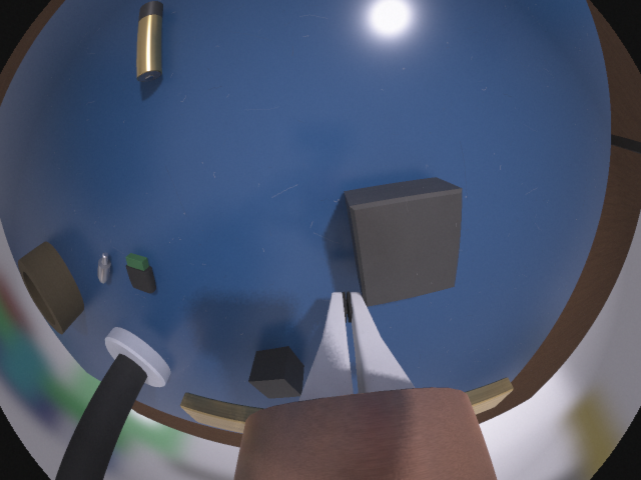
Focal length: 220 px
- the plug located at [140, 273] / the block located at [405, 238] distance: 16 centimetres
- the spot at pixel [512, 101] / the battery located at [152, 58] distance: 19 centimetres
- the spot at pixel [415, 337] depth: 15 centimetres
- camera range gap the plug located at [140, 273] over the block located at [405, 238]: 3 centimetres
